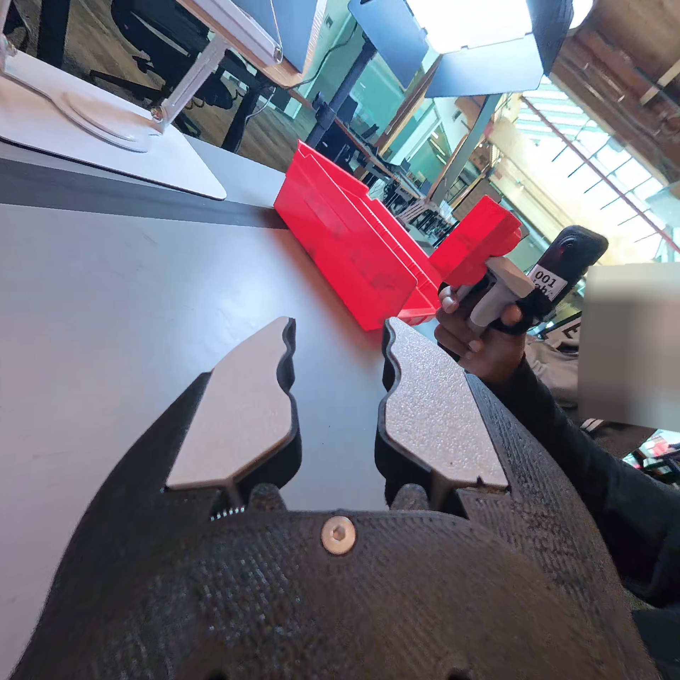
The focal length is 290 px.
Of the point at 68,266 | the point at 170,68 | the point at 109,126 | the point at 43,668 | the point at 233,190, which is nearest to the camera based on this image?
the point at 43,668

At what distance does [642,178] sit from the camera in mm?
4114

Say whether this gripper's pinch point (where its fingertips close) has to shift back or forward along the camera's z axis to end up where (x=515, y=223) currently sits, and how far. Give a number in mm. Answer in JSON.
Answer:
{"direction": "forward", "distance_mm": 60}

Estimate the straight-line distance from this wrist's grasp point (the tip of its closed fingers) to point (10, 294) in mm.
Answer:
178

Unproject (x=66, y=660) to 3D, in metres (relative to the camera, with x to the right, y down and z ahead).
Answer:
(-0.036, 0.043, 0.038)

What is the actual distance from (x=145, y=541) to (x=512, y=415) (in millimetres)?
89

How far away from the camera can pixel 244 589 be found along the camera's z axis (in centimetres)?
4.3

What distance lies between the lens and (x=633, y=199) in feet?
14.645

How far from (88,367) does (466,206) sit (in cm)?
262.8

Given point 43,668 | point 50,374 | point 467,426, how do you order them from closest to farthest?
point 43,668
point 467,426
point 50,374

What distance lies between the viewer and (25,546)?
10.7 cm

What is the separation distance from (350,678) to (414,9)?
2.582ft

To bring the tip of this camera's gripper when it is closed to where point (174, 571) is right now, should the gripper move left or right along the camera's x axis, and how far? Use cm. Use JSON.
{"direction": "left", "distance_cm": 2.6}

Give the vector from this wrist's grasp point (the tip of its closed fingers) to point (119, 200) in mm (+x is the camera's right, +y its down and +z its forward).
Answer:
(-194, -114, 107)

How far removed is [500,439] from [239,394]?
72 millimetres

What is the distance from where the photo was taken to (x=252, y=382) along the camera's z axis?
88 millimetres

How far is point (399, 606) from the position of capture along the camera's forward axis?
0.042 meters

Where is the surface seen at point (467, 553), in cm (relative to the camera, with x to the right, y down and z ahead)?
(2.1, 3.6, 4.8)

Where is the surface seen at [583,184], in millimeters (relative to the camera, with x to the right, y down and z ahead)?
(4199, -2682, 4927)

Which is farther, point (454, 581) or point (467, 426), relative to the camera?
point (467, 426)

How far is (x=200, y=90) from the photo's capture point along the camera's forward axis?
5.530 ft

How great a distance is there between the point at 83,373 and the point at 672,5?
5279mm

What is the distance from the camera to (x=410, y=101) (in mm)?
4545

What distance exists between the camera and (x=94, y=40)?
2.119m

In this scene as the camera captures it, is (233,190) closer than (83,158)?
No

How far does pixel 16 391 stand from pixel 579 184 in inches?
276.70

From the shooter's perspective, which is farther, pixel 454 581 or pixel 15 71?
pixel 15 71
